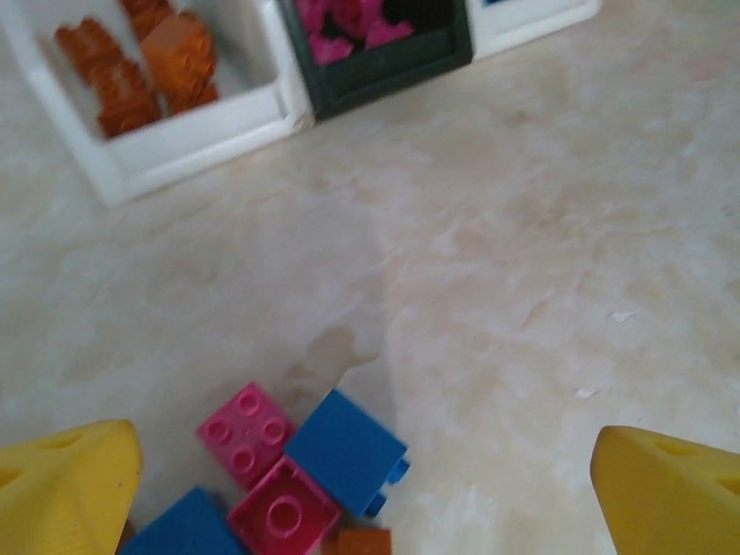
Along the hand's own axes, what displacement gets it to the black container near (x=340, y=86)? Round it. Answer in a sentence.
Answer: Using the gripper's own axes, the move from the fingertips to the black container near (x=340, y=86) is 2cm left, 6cm up and 22cm forward.
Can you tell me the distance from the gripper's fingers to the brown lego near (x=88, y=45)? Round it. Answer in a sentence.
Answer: From the end effector fingertips to the brown lego near (x=88, y=45) it is 32cm.
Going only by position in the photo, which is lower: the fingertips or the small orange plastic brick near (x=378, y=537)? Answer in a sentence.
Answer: The small orange plastic brick near (x=378, y=537) is lower in the photo.
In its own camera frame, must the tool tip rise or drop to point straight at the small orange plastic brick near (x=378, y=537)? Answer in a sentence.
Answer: In the camera picture, the jaws need to travel toward the small orange plastic brick near (x=378, y=537) by going down.
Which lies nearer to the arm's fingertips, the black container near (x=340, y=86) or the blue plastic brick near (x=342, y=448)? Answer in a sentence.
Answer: Given the black container and the blue plastic brick near (x=342, y=448), the closer one to the gripper is the blue plastic brick.
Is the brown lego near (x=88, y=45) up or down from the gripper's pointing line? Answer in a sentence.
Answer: For pointing at the brown lego near (x=88, y=45), the required vertical shift in gripper coordinates is up.
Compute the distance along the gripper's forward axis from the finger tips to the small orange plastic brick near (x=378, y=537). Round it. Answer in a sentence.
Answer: The fingertips would come level with the small orange plastic brick near (x=378, y=537) after a forward move of 4cm.
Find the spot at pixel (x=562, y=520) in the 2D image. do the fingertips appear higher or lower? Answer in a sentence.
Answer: The fingertips are higher in the 2D image.
